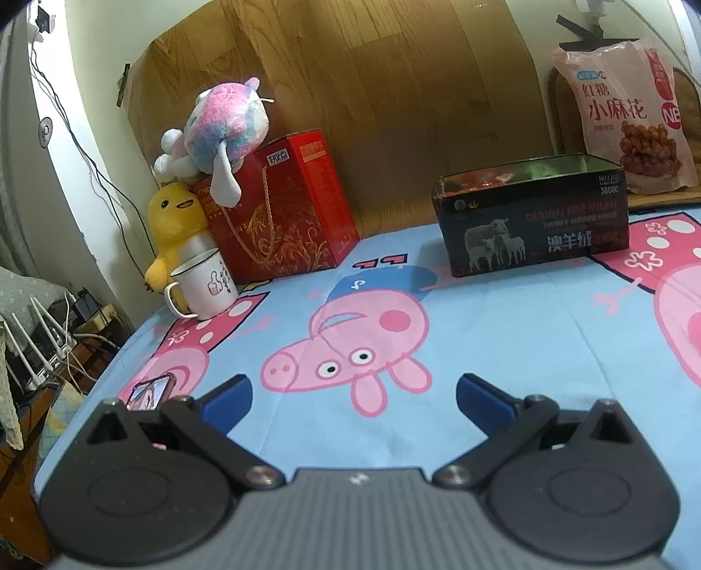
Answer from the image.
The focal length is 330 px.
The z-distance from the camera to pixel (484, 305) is 0.265 m.
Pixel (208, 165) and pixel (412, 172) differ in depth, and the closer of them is pixel (208, 165).
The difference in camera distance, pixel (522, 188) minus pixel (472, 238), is -0.039 m.
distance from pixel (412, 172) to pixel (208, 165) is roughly 0.314 m
